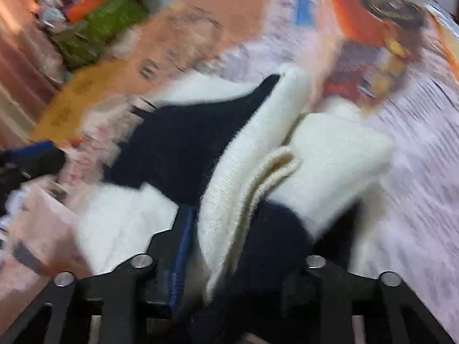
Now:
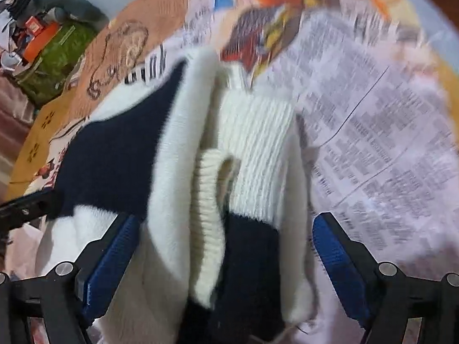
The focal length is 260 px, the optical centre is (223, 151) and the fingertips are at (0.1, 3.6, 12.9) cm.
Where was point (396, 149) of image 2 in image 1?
out of view
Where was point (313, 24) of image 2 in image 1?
[422, 82]
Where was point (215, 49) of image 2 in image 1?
[310, 71]
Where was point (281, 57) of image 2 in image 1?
[388, 105]
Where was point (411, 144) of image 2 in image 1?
out of view
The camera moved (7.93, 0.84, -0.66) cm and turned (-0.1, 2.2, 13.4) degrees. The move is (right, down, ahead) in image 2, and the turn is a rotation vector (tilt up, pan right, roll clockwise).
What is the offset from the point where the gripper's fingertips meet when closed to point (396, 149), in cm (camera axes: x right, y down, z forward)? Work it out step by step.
Same point in image 1: out of view, so can't triangulate
Depth by eye: about 13.2 cm
Right of the camera: about 10.5 cm
Down from the camera: about -0.1 cm
Offset = (right, down, depth) - fingertips = (10.5, -0.1, 13.2) - (0.1, 3.6, 12.9) = (10.4, -3.7, 0.3) cm
Would the fingertips close on that exact spot? no
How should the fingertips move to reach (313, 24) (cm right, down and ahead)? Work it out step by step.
Same point in image 1: (422, 82)
Lens distortion: too large to triangulate
Depth by eye: about 19.7 cm
Right of the camera: about 7.8 cm
Down from the camera: about -11.1 cm
Offset = (right, down, depth) - fingertips = (7.8, -11.1, 19.7) - (0.1, 3.6, 12.9) = (7.7, -14.7, 6.8) cm
Would the fingertips close on that exact spot? no
